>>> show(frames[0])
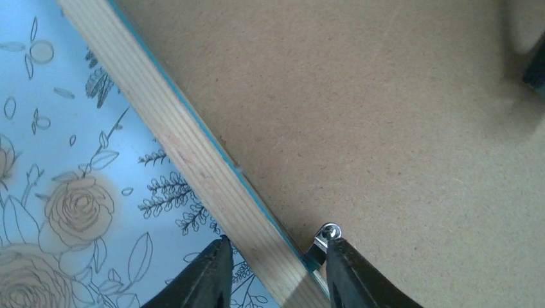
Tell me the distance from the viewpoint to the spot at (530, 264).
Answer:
10.9 centimeters
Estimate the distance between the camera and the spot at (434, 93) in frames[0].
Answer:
10.9 centimeters
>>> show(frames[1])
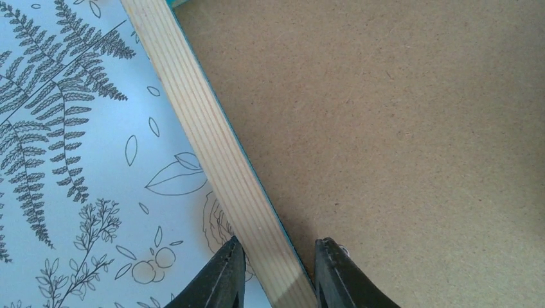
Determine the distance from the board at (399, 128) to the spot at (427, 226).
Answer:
3.9 centimeters
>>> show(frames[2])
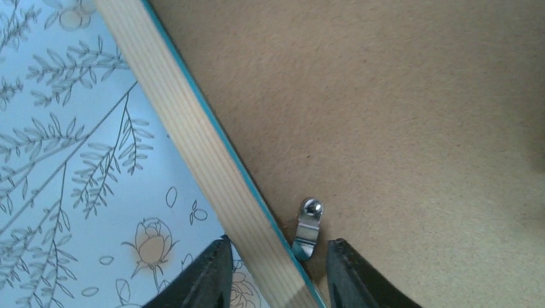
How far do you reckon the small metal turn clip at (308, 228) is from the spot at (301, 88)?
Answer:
5.4 centimeters
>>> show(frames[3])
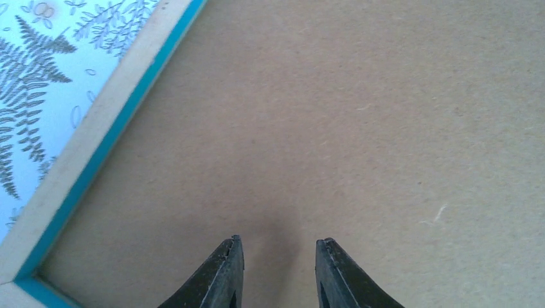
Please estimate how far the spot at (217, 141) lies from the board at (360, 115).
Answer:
7.0 centimeters
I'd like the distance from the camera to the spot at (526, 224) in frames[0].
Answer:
10.9 centimeters
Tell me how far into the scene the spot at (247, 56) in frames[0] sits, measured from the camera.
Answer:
10.7 centimeters
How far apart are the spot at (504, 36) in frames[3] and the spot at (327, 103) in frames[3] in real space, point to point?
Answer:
9.1 centimeters
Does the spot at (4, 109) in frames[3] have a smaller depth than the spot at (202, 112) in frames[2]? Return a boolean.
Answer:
false
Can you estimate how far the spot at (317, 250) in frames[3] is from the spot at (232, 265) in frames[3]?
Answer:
3.7 centimeters
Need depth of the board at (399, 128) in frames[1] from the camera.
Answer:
10.8 centimeters
